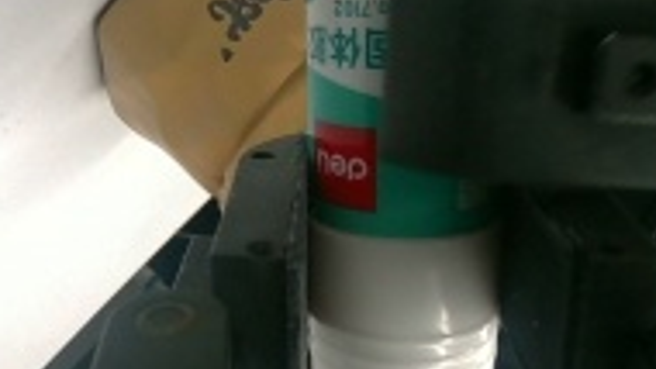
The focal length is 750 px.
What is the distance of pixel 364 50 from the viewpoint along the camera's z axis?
76mm

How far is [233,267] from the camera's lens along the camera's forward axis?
0.221 feet

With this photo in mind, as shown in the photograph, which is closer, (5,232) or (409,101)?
(409,101)

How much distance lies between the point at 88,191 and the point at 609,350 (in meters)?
0.266

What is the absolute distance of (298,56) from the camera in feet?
0.690

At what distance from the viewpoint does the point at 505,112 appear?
7.1 centimetres

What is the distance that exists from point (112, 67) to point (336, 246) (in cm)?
16.1

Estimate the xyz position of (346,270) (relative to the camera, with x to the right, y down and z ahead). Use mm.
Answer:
(2, 9, 81)

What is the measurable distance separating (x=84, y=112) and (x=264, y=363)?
202 mm

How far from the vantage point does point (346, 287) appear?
0.082 metres

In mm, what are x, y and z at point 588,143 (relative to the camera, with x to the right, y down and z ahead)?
(25, -4, 73)

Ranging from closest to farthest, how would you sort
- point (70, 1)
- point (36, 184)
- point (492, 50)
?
point (492, 50) → point (70, 1) → point (36, 184)

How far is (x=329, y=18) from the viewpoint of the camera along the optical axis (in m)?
0.077

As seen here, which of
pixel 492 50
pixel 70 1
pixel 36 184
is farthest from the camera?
pixel 36 184

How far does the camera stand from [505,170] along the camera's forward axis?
7.3cm

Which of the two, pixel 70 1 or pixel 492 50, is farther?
pixel 70 1

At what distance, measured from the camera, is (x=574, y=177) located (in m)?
0.074

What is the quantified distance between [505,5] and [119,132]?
0.240 meters

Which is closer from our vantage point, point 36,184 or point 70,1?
point 70,1

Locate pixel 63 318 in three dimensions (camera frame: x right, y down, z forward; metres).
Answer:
(-0.138, 0.070, 0.397)

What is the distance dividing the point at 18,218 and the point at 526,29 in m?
0.239

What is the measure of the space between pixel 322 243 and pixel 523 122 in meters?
0.026

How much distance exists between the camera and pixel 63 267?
0.342 metres
